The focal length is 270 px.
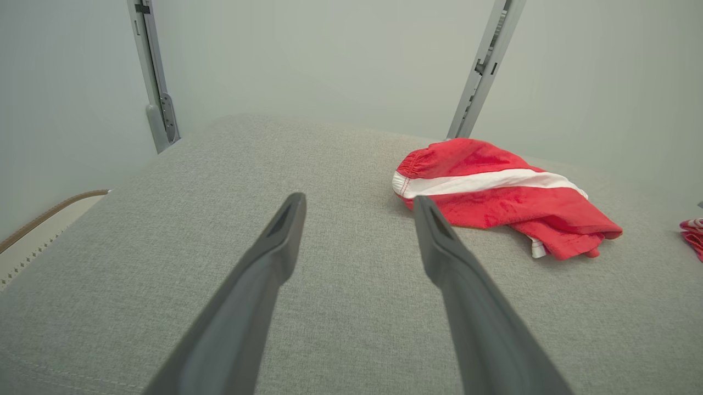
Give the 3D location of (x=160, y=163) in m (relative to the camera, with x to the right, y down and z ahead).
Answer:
(-0.272, -0.036, 0.376)

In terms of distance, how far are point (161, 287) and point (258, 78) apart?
0.800 m

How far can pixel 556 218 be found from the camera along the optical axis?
0.299 metres

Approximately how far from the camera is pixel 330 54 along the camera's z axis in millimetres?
821

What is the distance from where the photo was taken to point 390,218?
0.318 m

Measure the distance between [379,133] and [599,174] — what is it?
0.469 m

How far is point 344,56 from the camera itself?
0.822 metres

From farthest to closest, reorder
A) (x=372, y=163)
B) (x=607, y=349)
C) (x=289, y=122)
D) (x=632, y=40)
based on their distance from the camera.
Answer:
(x=632, y=40) > (x=289, y=122) > (x=372, y=163) > (x=607, y=349)

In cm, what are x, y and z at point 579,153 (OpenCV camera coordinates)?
(80.6, -12.1, 93.0)

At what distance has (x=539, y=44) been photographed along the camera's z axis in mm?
766

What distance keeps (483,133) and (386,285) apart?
2.774 ft

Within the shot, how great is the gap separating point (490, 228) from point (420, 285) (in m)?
0.135

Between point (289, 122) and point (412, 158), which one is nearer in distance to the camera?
point (412, 158)

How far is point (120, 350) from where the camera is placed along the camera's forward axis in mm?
189

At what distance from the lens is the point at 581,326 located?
24.6 cm

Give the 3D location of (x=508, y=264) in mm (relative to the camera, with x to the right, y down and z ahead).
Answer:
(170, 83, 288)

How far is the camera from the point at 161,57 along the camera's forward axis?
0.847m

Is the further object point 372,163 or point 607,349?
point 372,163

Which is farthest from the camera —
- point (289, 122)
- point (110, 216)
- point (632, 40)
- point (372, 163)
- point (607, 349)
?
point (632, 40)

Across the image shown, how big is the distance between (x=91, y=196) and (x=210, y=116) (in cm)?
46.3

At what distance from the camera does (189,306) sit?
214mm

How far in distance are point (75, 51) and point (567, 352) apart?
3.089 ft

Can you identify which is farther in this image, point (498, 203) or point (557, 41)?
point (557, 41)
